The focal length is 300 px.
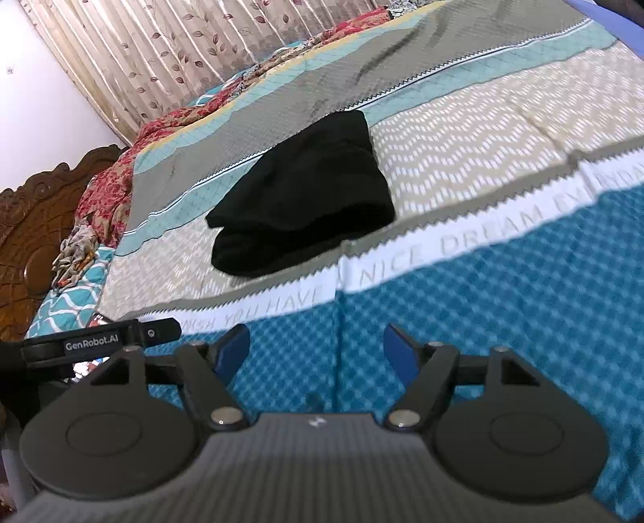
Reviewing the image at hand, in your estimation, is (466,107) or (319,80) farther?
(319,80)

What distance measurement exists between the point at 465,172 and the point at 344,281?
0.164m

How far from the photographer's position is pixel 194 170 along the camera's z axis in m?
0.714

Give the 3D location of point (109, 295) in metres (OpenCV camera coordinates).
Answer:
(-0.562, 0.092, 0.659)

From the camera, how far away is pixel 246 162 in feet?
1.970

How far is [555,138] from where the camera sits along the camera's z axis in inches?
8.60

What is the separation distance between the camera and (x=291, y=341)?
260mm

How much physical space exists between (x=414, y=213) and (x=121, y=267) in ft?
2.747

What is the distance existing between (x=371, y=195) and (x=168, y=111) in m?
1.434

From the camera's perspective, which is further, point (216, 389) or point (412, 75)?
point (412, 75)

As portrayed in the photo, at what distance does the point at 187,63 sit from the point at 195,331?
131.3 cm

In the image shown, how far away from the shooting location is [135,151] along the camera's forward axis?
1.016m

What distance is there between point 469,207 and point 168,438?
0.263 metres

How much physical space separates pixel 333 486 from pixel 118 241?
1047 mm

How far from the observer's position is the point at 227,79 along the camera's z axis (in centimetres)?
115.0

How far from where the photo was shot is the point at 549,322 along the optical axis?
142 millimetres

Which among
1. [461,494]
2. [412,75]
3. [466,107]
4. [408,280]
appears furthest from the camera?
[412,75]

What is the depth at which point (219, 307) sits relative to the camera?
0.352 metres

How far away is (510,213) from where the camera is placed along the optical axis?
207 millimetres

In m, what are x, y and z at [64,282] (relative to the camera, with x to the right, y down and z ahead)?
(-0.846, 0.070, 0.728)

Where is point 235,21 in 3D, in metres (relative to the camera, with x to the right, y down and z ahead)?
(-0.357, -1.024, 0.943)

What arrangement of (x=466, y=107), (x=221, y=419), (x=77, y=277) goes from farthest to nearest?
1. (x=77, y=277)
2. (x=466, y=107)
3. (x=221, y=419)

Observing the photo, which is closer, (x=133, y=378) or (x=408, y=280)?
(x=133, y=378)
